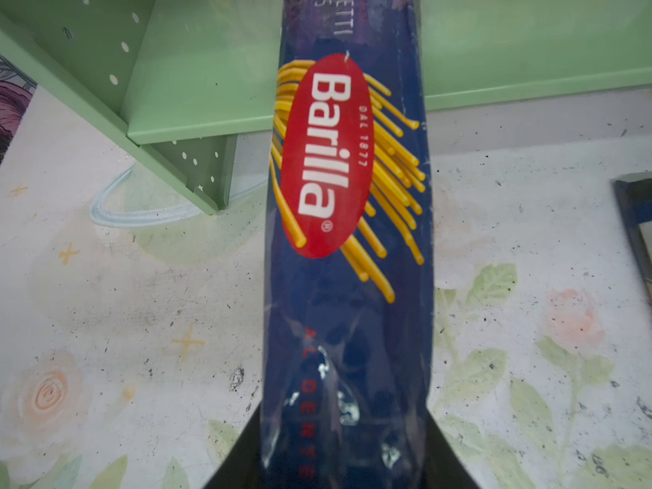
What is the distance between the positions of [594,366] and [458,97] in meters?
0.211

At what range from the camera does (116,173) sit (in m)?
0.354

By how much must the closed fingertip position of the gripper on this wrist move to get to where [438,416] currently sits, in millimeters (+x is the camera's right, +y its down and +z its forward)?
(79, 74, 110)

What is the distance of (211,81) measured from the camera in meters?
0.193

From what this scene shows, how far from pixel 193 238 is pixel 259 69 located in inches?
7.16

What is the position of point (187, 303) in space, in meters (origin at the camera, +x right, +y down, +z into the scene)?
(-0.135, 0.054, 0.279)

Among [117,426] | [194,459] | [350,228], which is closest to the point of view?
[350,228]

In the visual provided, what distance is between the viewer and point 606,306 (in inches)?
8.01

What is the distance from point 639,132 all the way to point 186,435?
483mm

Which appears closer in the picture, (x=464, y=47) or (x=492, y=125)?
(x=464, y=47)

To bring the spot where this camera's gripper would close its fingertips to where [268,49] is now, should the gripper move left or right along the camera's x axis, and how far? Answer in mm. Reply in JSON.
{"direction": "left", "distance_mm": 46}

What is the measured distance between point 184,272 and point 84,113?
0.157 meters

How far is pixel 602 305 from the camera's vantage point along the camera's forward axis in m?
0.204

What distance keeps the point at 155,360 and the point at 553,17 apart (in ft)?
1.274

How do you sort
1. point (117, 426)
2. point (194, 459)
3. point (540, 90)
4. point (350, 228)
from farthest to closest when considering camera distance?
point (117, 426), point (194, 459), point (540, 90), point (350, 228)

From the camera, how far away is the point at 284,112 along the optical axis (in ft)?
0.274

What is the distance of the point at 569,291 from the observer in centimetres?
21.2

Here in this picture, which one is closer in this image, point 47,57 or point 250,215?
point 47,57

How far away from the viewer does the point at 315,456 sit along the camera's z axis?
0.053m

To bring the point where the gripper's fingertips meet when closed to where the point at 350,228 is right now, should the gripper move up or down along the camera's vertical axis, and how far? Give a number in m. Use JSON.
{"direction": "up", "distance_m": 0.052}

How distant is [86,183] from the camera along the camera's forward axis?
1.181ft

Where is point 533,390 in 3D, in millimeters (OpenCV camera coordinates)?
(155, 102, 198)

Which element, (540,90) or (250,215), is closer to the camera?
(540,90)

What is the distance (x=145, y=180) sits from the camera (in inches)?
13.47

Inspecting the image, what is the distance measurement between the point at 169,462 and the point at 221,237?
184 mm

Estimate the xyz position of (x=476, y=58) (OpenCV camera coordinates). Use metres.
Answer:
(0.089, -0.103, 0.154)

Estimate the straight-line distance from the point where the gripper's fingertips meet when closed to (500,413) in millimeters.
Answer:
174
